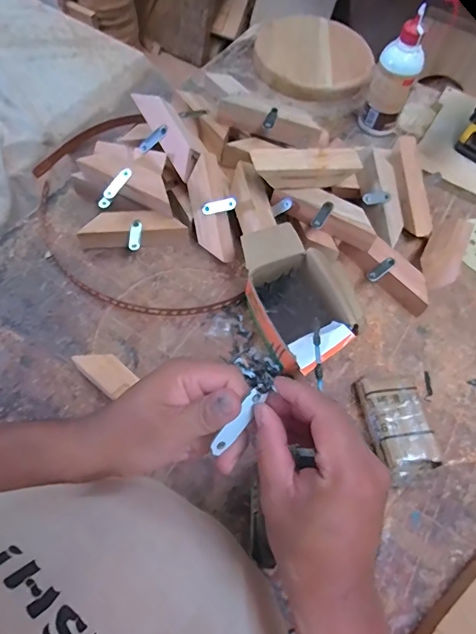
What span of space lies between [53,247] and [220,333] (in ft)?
0.952

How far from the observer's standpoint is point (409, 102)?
910 millimetres

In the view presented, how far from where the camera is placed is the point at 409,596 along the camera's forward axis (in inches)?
19.89

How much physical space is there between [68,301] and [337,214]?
40.8 cm

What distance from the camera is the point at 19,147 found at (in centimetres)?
74.6

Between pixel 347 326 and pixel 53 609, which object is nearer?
pixel 53 609

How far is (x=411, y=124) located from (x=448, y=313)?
0.415m

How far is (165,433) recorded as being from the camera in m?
0.290

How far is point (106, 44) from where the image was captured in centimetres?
88.7

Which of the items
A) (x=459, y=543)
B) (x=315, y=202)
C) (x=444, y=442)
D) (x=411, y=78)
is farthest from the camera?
(x=411, y=78)

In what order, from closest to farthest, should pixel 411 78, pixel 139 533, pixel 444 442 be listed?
pixel 139 533 < pixel 444 442 < pixel 411 78

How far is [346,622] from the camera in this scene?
248 millimetres

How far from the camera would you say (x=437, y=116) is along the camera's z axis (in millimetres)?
866

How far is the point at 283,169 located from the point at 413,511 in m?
0.474

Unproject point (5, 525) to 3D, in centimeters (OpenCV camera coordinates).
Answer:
(-11.6, 10.4, 22.6)

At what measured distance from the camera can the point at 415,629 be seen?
0.486 meters

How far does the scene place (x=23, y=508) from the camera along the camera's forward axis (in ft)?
0.817

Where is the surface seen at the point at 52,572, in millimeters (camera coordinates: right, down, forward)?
(-89, 122, 216)

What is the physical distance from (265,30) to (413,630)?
1.047 m

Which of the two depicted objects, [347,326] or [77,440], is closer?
[77,440]

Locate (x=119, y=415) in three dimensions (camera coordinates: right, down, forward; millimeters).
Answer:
(-81, 68, 310)

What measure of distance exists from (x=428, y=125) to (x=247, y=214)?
0.467 meters

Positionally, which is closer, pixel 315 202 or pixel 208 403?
pixel 208 403
